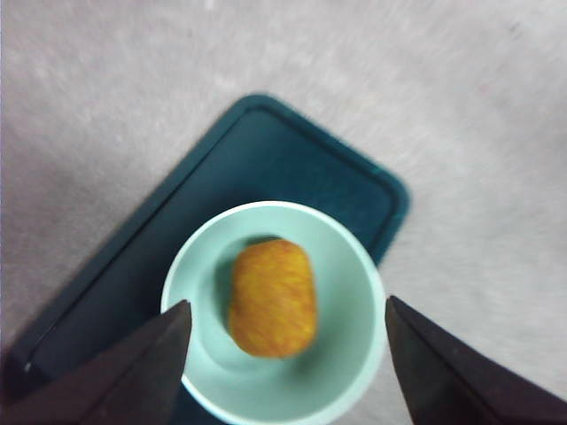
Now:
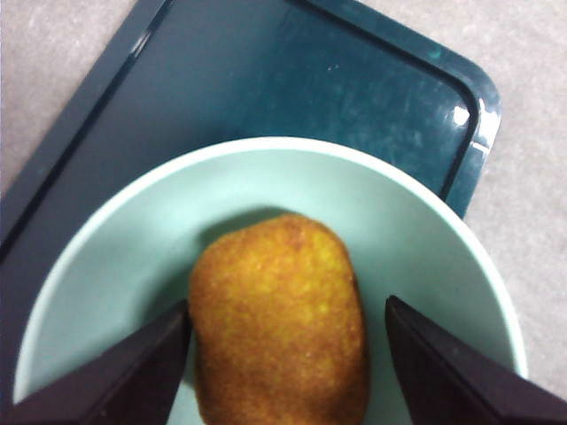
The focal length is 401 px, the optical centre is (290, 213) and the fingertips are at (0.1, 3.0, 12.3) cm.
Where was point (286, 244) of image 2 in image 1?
[281, 249]
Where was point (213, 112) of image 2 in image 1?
[250, 185]
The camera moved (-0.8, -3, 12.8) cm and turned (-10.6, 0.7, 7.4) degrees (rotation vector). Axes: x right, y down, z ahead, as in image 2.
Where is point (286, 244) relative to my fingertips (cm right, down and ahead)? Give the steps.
In image 1: (281, 249)
Lens distortion: small
Without the rotation = (281, 249) rotated by (10.6, -0.7, -7.4) degrees = (276, 176)
Shift in y = 176 − 244 = -68 px
Pixels from centre = 176 − 213 = -37 px
Depth = (focal length × move down − pixels from centre × move ahead) / shift = (401 × (-3) − (-37) × 12.8) / (-68) = (-1203 − (-473.6)) / (-68) = -729.4 / (-68) = 10.7 cm
Right of the camera = (x − centre x) × depth / focal length = (286 − 290) × 10.7 / 401 = -0.1 cm
Down from the camera = (y − centre y) × depth / focal length = (244 − 213) × 10.7 / 401 = 0.8 cm
Offset = (right, down, depth) − fingertips = (-0.1, 0.8, 10.7) − (0.1, 3.0, 12.3) = (-0.2, -2.2, -1.6) cm
Between the fingers? no
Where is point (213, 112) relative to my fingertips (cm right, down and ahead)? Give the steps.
In image 1: (250, 185)
Lens distortion: small, but the shift is too small to rely on once the turn is undone
Estimated depth ≈ 17.2 cm
Right of the camera = (x − centre x) × depth / focal length = (213 − 290) × 17.2 / 401 = -3.3 cm
Down from the camera = (y − centre y) × depth / focal length = (112 − 213) × 17.2 / 401 = -4.3 cm
Offset = (right, down, depth) − fingertips = (-3.3, -4.3, 17.2) − (0.1, 3.0, 12.3) = (-3.4, -7.3, 4.9) cm
Between the fingers? no
